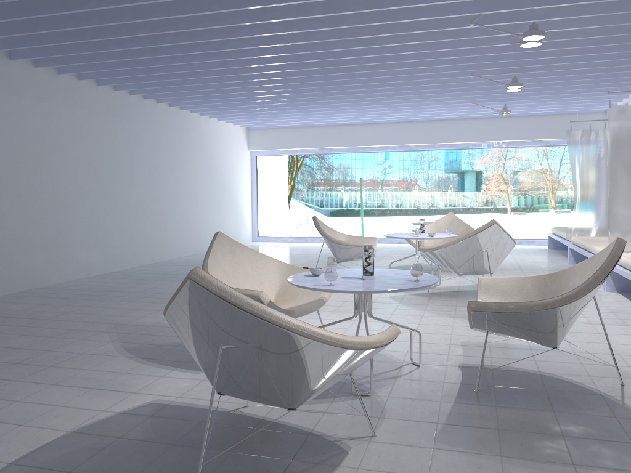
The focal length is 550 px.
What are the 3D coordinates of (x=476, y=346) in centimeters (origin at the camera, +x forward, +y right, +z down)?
(355, 105, 71)

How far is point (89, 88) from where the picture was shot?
6.94 metres

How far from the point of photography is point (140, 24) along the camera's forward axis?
16.1 feet

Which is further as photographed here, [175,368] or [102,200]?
[102,200]

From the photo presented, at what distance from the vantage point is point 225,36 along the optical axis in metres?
5.05

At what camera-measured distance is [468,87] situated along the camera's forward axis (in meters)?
7.82

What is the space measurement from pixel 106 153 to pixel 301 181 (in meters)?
6.60

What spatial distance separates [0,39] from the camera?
17.5 ft

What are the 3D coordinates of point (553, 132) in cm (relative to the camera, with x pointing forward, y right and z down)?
(1014, 442, -193)

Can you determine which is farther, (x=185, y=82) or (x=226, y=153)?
(x=226, y=153)

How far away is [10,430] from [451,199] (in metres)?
11.2

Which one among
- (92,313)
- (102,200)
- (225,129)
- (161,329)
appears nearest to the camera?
(161,329)

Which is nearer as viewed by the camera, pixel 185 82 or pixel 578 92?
pixel 185 82

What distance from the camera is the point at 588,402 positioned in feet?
8.44

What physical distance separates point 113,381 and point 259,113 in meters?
7.51

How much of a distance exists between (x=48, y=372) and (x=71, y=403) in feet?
1.96

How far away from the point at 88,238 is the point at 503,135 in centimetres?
757

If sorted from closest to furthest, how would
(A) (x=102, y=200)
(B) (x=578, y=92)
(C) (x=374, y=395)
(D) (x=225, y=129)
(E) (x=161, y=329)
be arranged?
(C) (x=374, y=395) < (E) (x=161, y=329) < (A) (x=102, y=200) < (B) (x=578, y=92) < (D) (x=225, y=129)

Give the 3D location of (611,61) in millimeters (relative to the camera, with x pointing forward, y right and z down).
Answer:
(6360, 3446, -2040)

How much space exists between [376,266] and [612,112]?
136 inches

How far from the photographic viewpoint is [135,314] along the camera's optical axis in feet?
15.3

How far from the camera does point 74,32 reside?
509 centimetres

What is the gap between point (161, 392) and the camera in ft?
9.12
